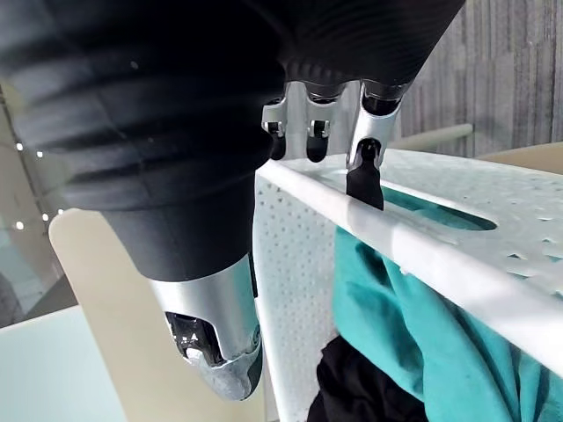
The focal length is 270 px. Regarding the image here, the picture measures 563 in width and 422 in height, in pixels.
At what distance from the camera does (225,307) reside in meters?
0.06

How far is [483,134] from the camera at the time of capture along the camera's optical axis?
2.281 ft

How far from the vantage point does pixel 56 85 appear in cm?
3.7

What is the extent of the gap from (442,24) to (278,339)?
31.7 centimetres

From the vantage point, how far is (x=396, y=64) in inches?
2.87

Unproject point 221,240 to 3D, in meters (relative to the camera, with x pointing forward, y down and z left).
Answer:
(0.055, 0.004, 0.011)

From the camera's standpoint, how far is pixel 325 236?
0.29 metres

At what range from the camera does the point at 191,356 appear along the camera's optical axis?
0.229 ft

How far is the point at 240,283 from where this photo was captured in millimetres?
65

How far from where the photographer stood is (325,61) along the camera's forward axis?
0.216 feet

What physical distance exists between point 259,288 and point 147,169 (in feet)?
0.88

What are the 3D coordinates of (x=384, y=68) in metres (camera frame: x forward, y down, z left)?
(0.074, -0.043, -0.031)

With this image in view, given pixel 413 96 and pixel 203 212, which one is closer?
pixel 203 212

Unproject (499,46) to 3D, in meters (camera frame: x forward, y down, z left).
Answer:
(0.616, -0.415, -0.533)

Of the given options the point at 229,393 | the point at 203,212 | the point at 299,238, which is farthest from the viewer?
the point at 299,238

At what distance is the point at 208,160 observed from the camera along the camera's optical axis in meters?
0.04

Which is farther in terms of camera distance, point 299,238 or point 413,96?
point 413,96

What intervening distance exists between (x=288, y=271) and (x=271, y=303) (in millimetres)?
44

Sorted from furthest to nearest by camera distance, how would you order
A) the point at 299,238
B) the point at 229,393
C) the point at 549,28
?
the point at 549,28
the point at 299,238
the point at 229,393

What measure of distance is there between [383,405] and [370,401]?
0.01m

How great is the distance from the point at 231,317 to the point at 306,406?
0.35 metres

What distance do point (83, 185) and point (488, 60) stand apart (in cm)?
89.2

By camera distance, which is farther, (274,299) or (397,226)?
(274,299)
